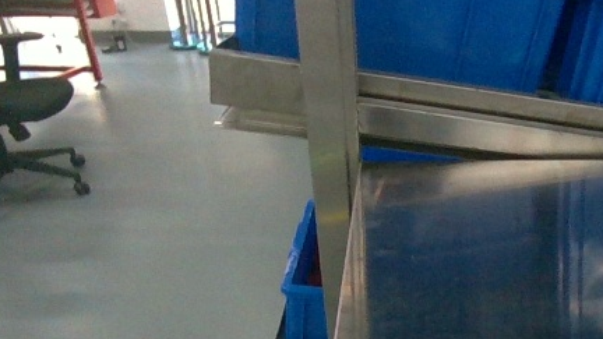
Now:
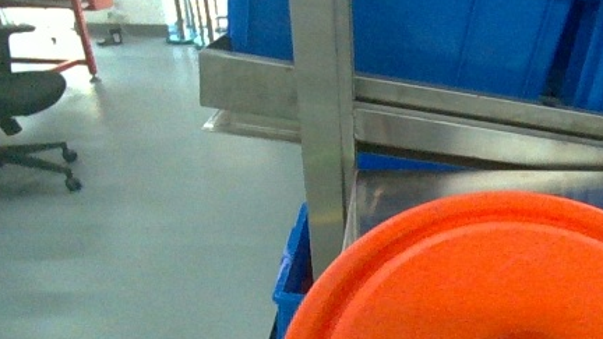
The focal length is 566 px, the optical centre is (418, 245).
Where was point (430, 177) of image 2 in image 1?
[432, 168]
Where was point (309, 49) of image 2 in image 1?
[314, 47]
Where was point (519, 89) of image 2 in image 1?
[517, 84]
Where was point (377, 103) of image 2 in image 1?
[380, 98]
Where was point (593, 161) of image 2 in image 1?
[589, 150]
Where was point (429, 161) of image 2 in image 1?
[430, 152]
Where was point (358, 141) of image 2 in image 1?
[362, 135]
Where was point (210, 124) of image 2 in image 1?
[219, 122]
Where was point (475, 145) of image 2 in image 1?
[474, 137]
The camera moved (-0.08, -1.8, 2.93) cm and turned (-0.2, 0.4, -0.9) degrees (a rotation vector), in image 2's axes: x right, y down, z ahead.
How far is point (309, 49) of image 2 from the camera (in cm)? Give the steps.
Match in image 1: (314, 47)
Lens distortion: small
Corrected for the turn = (314, 47) rotated by (0.2, -0.4, 0.9) degrees = (313, 43)
Shift in y = 43 - 49 = -6 px, too small to triangulate
Depth: about 63.0 cm
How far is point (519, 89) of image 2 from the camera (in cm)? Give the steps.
Match in image 1: (517, 84)
Lens distortion: small
Corrected for the turn = (517, 84) rotated by (0.2, -0.4, 0.9) degrees = (516, 84)
Shift in y = 84 - 89 = -5 px, too small to triangulate
Depth: about 81.0 cm
